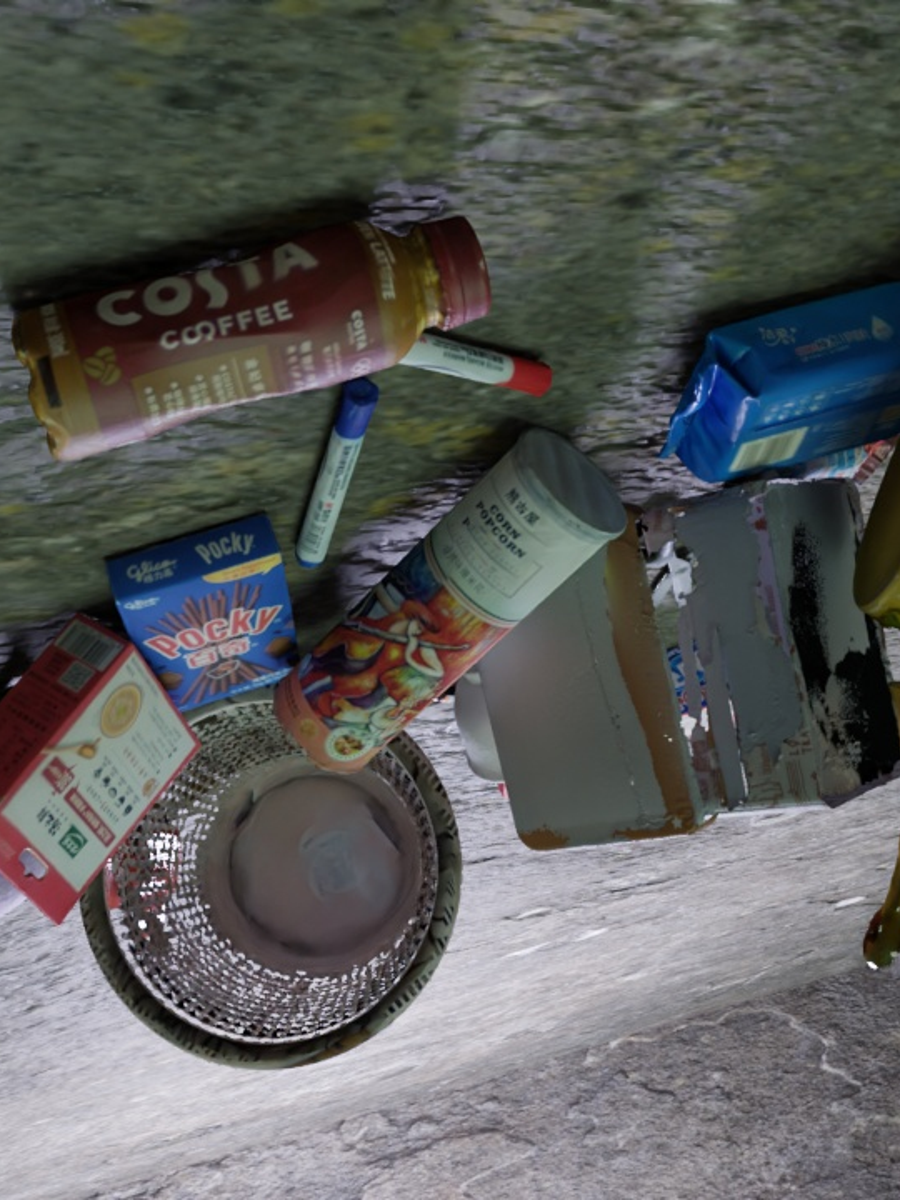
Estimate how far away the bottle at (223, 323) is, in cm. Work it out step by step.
Opposite edges: (30, 390), (486, 266)
Physical size across the line of sight ≈ 17.8 cm
Size in pixels = √((486 - 30)² + (390 - 266)²) = 473 px
Focal length ≈ 1530 px
Depth = focal length × physical size / size in pixels = 1530 × 17.8 / 473 = 57.6 cm
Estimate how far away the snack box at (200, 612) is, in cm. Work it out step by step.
Opposite edges: (127, 634), (288, 586)
Physical size across the line of sight ≈ 9.0 cm
Size in pixels = √((288 - 127)² + (634 - 586)²) = 168 px
Depth = focal length × physical size / size in pixels = 1530 × 9.0 / 168 = 82.0 cm
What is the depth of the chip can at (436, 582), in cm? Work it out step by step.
Opposite edges: (291, 738), (594, 464)
Physical size across the line of sight ≈ 21.7 cm
Size in pixels = √((594 - 291)² + (738 - 464)²) = 409 px
Depth = focal length × physical size / size in pixels = 1530 × 21.7 / 409 = 81.2 cm
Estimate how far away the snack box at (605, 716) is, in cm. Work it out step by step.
Opposite edges: (480, 664), (702, 807)
Physical size across the line of sight ≈ 19.7 cm
Size in pixels = √((702 - 480)² + (807 - 664)²) = 264 px
Depth = focal length × physical size / size in pixels = 1530 × 19.7 / 264 = 114.2 cm
